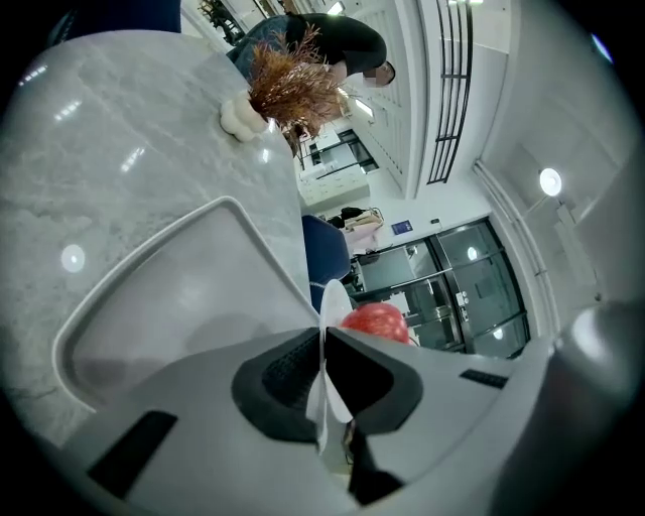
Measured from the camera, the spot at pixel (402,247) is 335.6 cm away.
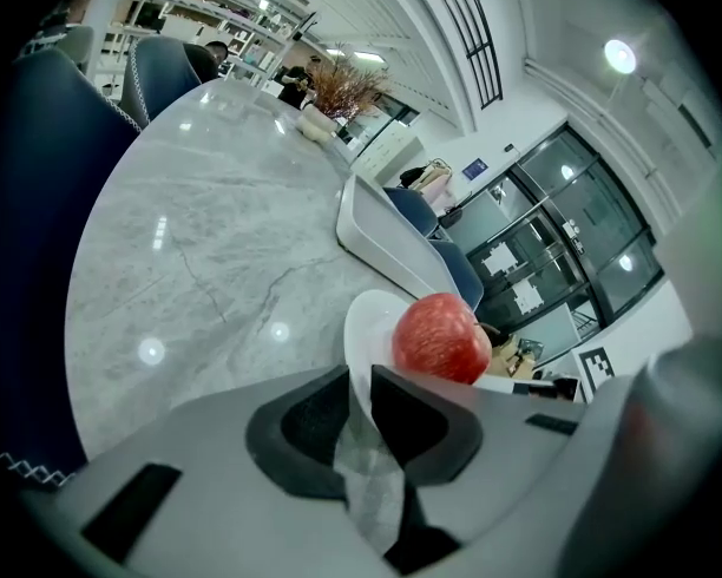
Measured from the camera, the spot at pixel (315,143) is 41.6 cm away.
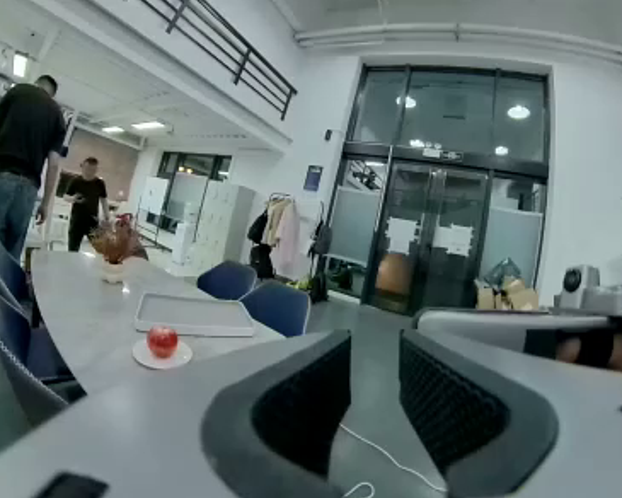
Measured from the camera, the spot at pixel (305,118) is 437.3 cm away.
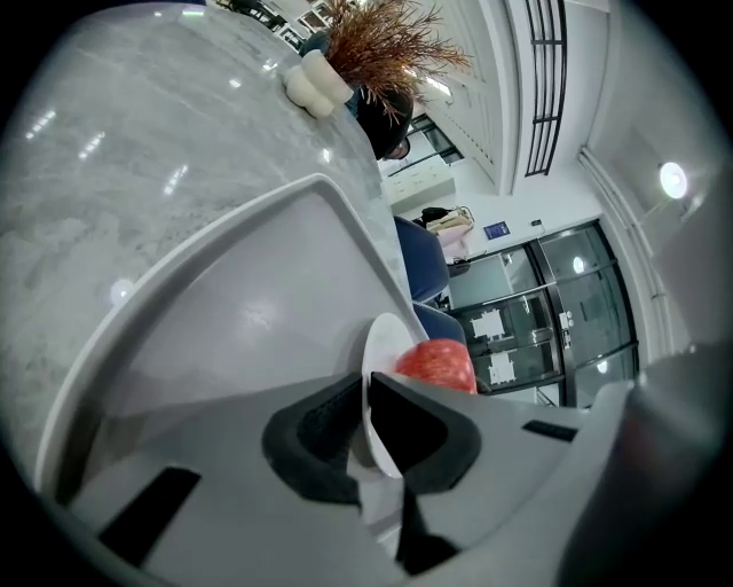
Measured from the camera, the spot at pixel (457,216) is 259.2 cm away.
